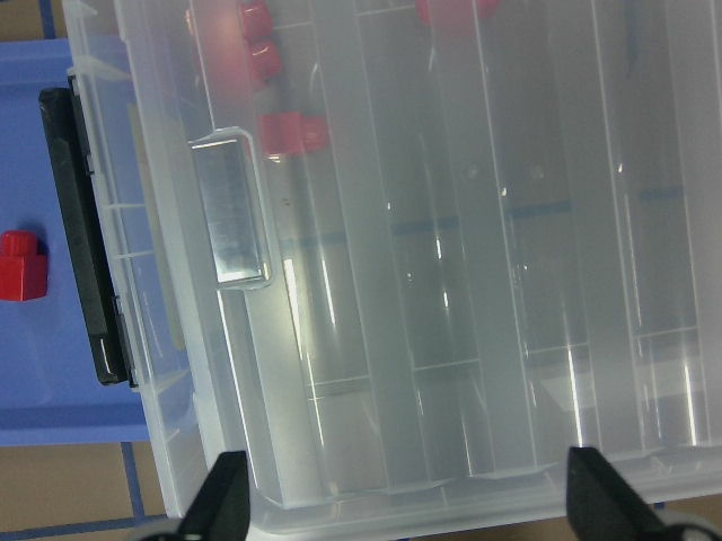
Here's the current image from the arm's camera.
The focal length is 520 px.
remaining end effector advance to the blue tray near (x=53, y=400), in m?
0.297 meters along the approach axis.
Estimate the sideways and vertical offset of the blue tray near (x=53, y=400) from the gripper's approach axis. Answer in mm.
Move the gripper 293 millimeters left and 92 millimeters down.
